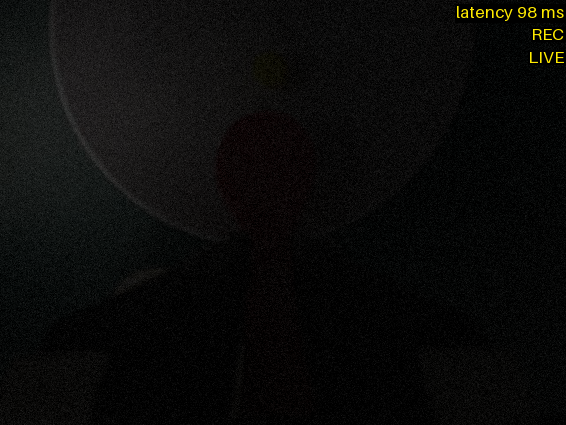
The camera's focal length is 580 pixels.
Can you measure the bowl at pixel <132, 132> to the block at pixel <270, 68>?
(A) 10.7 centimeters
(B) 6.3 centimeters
(B) 6.3 centimeters
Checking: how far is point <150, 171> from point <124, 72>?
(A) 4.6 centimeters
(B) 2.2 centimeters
(A) 4.6 centimeters
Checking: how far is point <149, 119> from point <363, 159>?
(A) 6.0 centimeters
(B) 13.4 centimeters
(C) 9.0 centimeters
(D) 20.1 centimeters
(C) 9.0 centimeters
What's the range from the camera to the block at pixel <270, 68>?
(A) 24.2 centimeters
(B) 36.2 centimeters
(A) 24.2 centimeters
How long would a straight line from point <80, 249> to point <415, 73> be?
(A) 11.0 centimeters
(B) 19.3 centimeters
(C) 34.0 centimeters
(B) 19.3 centimeters
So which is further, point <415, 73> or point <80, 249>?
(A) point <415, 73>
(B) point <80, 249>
(B) point <80, 249>
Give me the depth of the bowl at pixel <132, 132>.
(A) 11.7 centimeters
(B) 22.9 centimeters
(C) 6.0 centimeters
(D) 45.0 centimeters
(B) 22.9 centimeters
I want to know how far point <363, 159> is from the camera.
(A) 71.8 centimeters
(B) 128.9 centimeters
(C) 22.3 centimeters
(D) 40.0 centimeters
(C) 22.3 centimeters
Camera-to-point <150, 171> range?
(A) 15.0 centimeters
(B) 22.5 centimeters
(B) 22.5 centimeters
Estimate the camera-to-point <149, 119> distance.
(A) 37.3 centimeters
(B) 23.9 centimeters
(B) 23.9 centimeters
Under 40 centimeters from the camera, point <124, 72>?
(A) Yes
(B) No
(A) Yes
